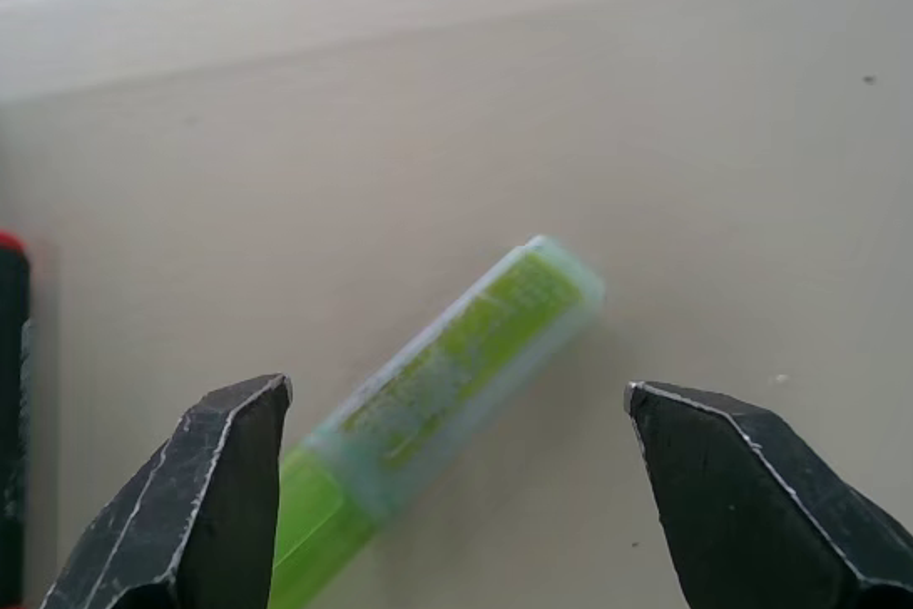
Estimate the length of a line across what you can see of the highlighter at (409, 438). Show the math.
Real span ≈ 2.4 cm
Edge pixels: (359, 388), (441, 469)
Span in pixels = √((441 - 359)² + (469 - 388)²) = 115 px
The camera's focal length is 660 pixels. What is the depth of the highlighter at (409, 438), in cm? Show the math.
Depth = focal length × real span / span in pixels = 660 × 2.4 / 115 = 13.8 cm
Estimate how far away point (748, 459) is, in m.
0.07
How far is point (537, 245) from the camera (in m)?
0.15
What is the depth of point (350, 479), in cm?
13.1
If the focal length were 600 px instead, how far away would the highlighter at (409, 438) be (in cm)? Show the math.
Depth = focal length × real span / span in pixels = 600 × 2.4 / 115 = 12.5 cm
